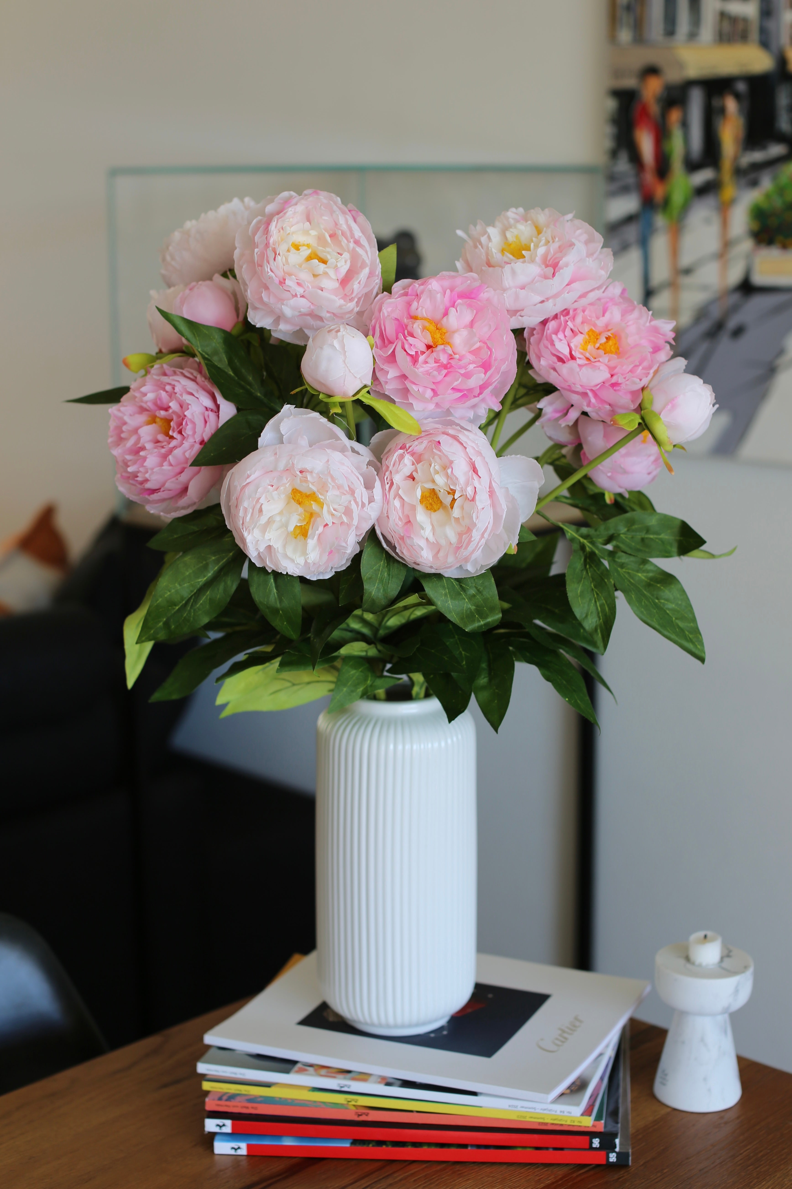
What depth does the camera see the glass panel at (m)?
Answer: 1.94
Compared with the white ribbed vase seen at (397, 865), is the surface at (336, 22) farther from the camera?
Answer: Yes
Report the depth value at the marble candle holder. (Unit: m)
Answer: 1.26
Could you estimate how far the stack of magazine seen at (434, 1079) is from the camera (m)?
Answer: 1.21
